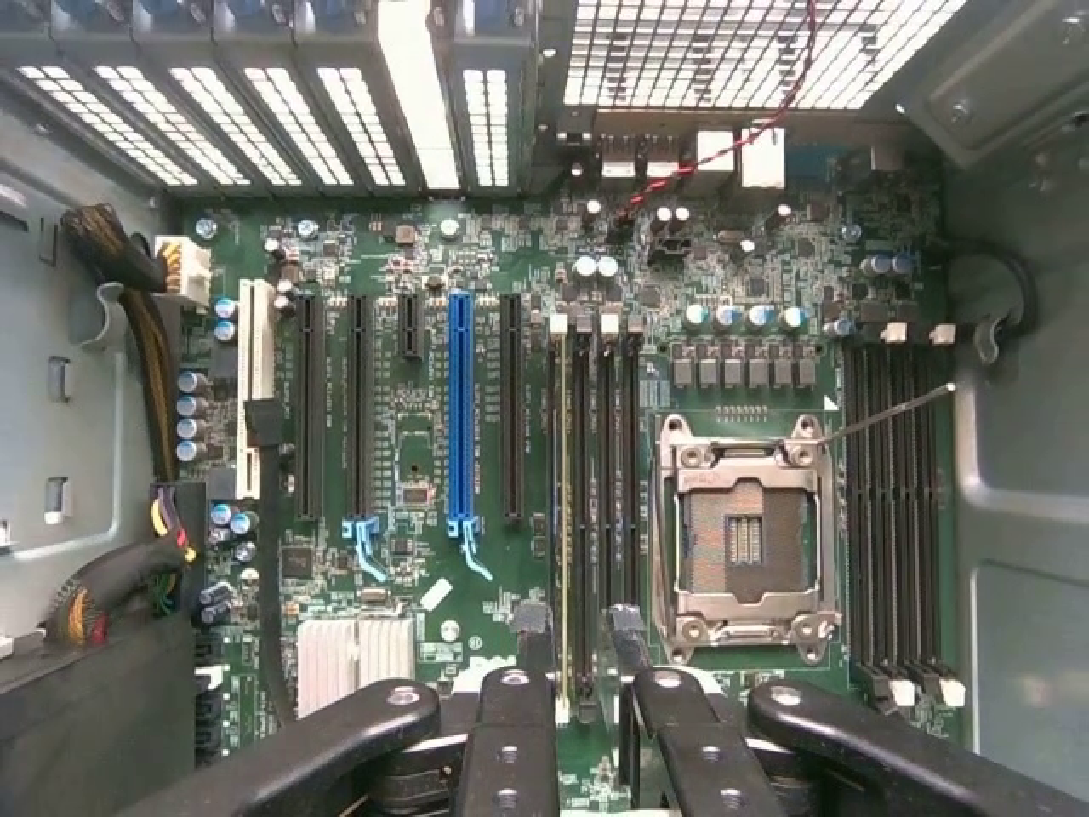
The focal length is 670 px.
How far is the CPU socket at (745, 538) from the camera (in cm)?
27.5
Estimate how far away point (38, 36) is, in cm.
17.1
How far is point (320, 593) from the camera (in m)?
0.273
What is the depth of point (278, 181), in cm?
26.3
